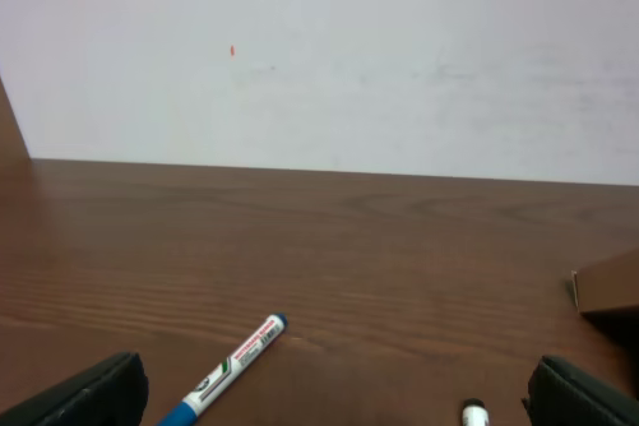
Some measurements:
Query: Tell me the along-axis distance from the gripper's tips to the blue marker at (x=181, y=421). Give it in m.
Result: I'd say 0.108 m.
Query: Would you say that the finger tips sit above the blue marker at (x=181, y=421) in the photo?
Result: Yes.
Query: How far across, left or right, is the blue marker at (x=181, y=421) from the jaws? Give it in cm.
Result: Maybe 9.5 cm left.
